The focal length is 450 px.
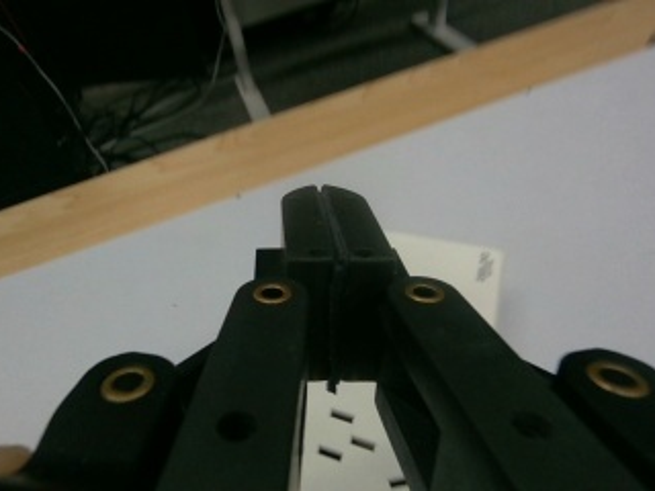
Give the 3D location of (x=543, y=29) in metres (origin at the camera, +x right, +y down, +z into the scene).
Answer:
(0.183, -0.184, 0.394)

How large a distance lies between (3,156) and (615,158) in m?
1.30

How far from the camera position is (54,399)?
0.638 feet

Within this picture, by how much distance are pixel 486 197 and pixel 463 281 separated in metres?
0.08

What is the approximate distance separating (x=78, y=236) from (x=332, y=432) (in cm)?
23.8

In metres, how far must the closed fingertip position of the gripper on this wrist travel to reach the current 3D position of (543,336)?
0.12

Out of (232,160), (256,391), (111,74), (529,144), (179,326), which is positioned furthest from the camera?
(111,74)

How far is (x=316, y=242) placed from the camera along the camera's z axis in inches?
3.62

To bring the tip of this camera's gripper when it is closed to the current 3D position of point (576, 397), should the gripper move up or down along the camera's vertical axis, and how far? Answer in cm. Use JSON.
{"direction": "down", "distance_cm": 1.8}

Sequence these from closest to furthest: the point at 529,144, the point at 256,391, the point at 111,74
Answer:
the point at 256,391 → the point at 529,144 → the point at 111,74

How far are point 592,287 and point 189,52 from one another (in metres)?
1.77

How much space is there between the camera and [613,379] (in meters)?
0.06

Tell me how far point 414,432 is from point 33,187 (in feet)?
4.48

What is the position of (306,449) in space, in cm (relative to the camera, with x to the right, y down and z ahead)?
(-0.7, 6.7, 14.7)

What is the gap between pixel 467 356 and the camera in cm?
6.4

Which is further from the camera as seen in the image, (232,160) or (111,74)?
(111,74)

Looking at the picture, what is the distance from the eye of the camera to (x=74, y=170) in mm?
1285

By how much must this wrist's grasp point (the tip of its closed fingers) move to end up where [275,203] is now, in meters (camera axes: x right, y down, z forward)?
(-0.032, -0.027, 0.154)

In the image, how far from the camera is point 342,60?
173.2cm

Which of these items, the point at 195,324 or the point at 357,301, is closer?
the point at 357,301

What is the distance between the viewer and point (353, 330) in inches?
3.51

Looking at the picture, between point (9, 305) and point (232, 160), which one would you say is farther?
point (232, 160)

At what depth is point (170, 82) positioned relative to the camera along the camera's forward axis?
1.80 m

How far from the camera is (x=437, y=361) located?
2.48 inches

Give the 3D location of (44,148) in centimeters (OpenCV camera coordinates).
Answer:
(-78.4, -26.9, 115.9)

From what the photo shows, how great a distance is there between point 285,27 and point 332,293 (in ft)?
6.76

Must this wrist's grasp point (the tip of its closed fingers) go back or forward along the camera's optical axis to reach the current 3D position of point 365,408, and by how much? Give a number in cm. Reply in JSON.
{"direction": "forward", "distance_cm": 4.2}
